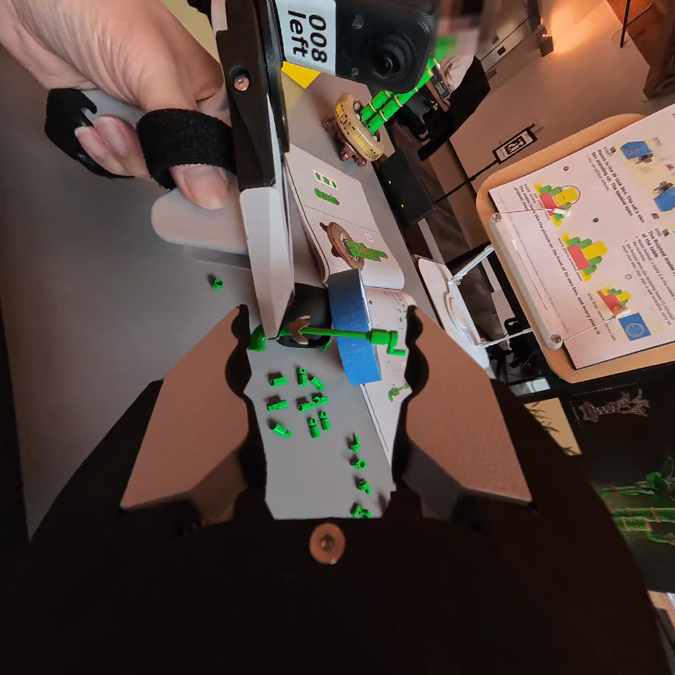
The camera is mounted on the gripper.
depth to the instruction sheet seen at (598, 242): 0.416 metres
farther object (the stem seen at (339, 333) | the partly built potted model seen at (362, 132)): the partly built potted model
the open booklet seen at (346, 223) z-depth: 0.402 metres
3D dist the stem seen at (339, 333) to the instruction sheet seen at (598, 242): 0.458 metres
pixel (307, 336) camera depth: 0.222 metres
